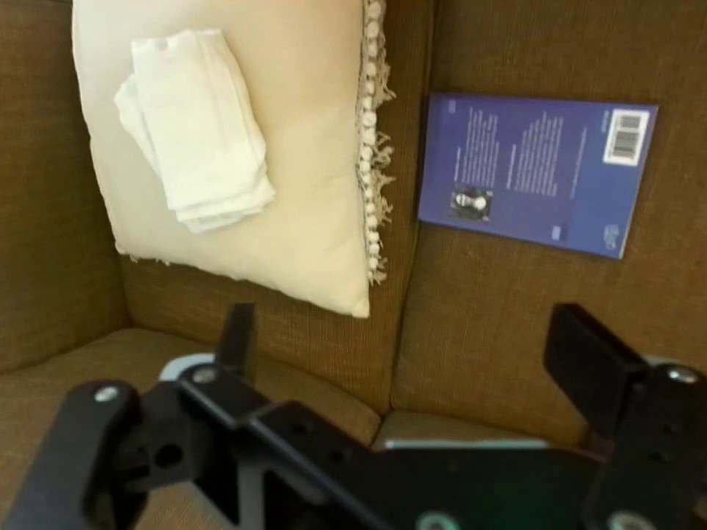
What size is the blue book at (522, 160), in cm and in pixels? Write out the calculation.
Physical size ≈ 22.9 cm
Edges: (426, 142), (639, 183)
Size in the image = √((639 − 426)² + (183 − 142)²) = 217 px
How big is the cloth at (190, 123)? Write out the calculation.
Physical size ≈ 20.7 cm
Edges: (162, 38), (224, 226)
Size in the image = √((224 − 162)² + (226 − 38)²) = 198 px
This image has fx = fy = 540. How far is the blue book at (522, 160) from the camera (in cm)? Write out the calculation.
Distance from the camera = focal length × physical size / size in the image = 540 × 22.9 / 217 = 57.0 cm
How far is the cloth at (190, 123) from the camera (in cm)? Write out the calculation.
Distance from the camera = focal length × physical size / size in the image = 540 × 20.7 / 198 = 56.5 cm
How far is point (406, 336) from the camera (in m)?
0.762
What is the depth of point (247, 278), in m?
0.722
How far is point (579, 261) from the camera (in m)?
0.610
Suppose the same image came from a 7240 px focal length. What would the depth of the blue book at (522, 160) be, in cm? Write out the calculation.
Distance from the camera = focal length × physical size / size in the image = 7240 × 22.9 / 217 = 764.0 cm
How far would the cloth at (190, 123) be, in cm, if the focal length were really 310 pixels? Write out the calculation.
Distance from the camera = focal length × physical size / size in the image = 310 × 20.7 / 198 = 32.4 cm
